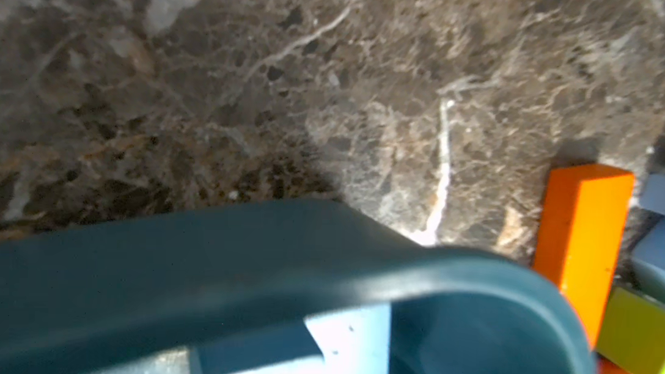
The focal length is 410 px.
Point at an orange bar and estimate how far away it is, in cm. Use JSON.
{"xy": [590, 192], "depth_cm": 15.2}
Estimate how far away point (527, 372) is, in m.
0.09
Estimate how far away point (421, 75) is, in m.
0.13
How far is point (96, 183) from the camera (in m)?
0.10
